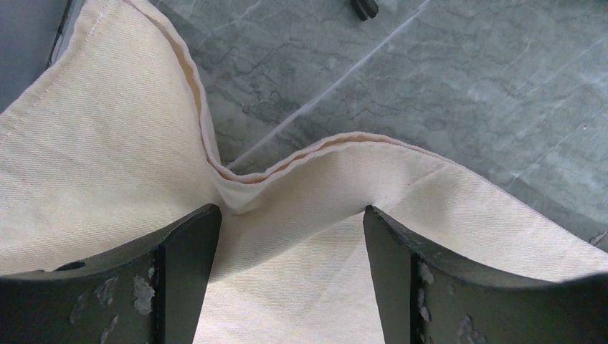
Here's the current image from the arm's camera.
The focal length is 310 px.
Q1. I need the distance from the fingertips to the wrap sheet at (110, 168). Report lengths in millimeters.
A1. Approx. 82 mm

